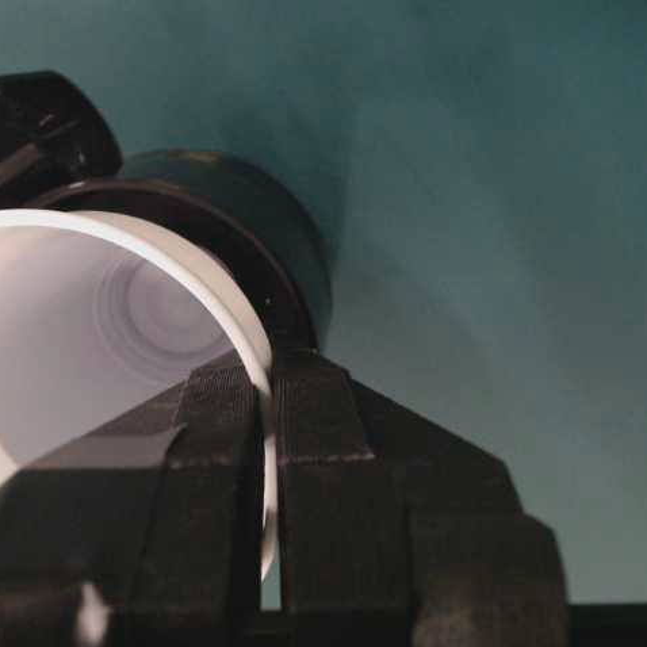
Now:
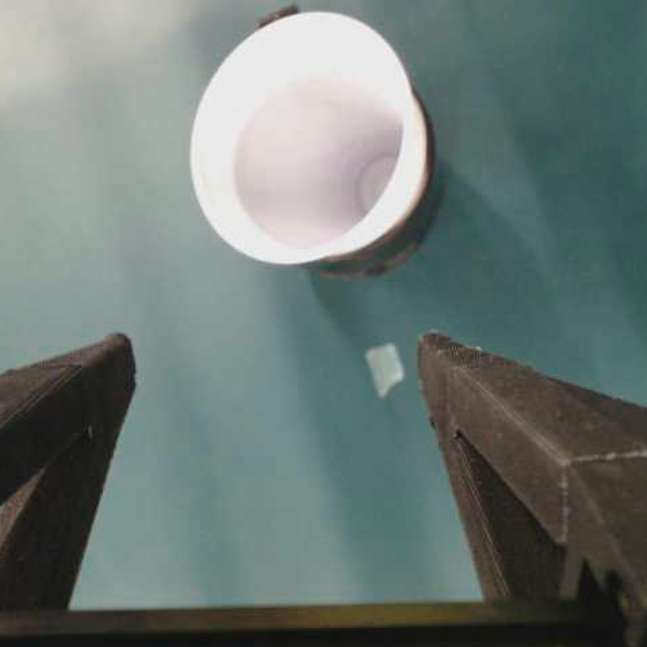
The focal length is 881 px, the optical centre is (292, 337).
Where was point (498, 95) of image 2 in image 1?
[461, 134]
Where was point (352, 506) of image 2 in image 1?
out of view
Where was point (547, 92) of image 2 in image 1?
[539, 126]
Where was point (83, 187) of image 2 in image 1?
out of view
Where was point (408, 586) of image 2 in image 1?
out of view
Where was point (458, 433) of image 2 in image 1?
on the gripper
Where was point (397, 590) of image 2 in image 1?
out of view
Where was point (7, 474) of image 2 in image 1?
on the gripper
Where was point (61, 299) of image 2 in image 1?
out of view
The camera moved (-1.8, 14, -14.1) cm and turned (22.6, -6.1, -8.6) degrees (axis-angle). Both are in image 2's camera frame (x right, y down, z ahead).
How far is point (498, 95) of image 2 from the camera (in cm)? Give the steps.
In image 1: (461, 134)
Lens distortion: small
Corrected for the turn = (461, 134) rotated by (-22.6, 6.1, 8.6) degrees = (563, 520)
Parallax in y = 520 - 95 = 425 px
Pixels from centre = 520 - 337 = 183 px
Depth = (focal length * move down - pixels from centre * move ahead) / parallax = (881 * 14 - 183 * (-14.1)) / 425 = (12334 - (-2580.3)) / 425 = 14914.3 / 425 = 35.1 cm
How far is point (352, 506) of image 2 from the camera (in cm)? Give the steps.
In image 1: out of view, so can't triangulate
Estimated depth ~ 34.8 cm
